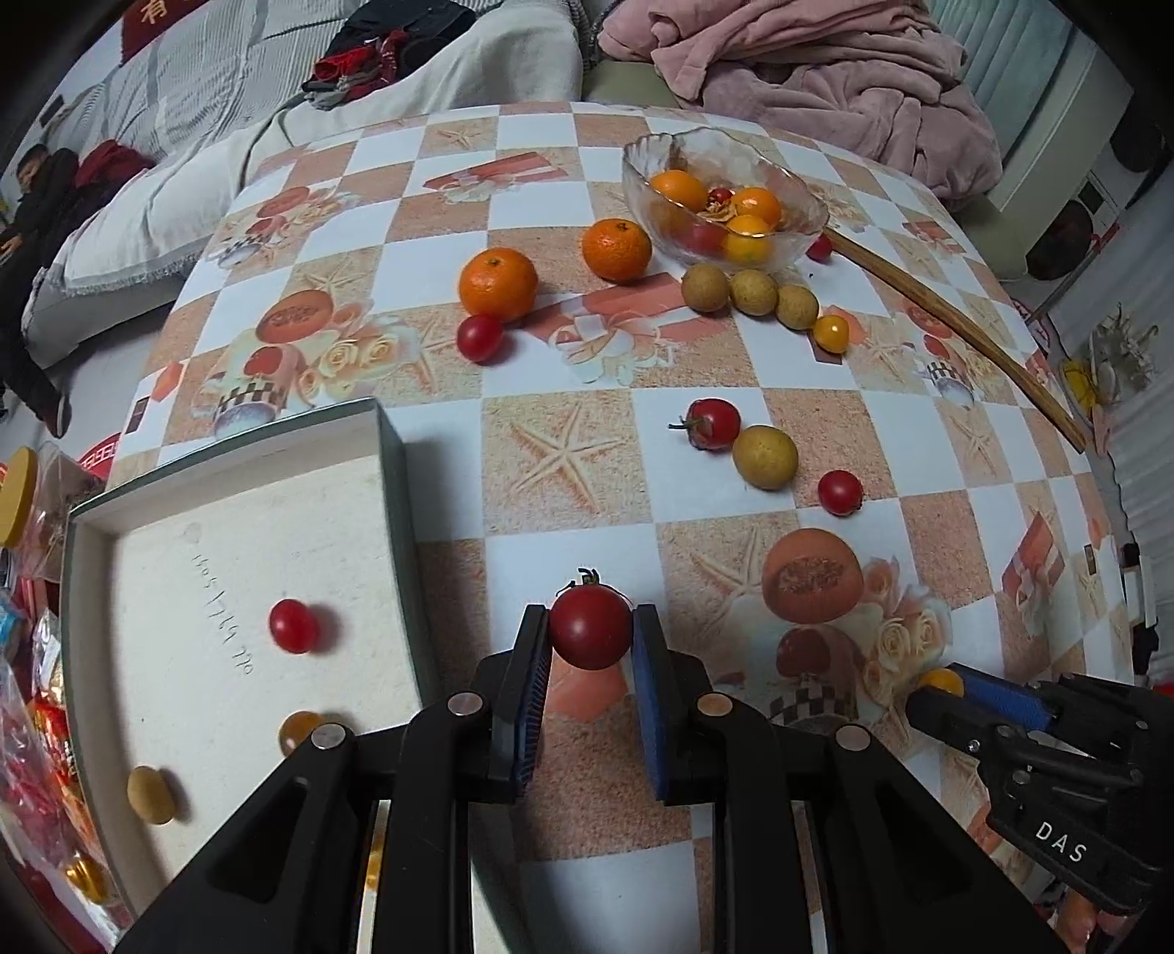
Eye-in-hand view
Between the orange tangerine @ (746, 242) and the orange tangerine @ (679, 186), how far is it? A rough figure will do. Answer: 7 centimeters.
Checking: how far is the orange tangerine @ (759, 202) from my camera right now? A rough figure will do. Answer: 22 centimeters.
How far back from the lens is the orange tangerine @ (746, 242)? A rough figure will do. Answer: 19 centimeters.
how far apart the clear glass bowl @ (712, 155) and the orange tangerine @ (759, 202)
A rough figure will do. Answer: 6 centimeters.
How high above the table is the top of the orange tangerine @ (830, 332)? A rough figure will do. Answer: 2 centimeters.
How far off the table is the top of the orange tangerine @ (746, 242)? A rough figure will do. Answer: 4 centimeters.
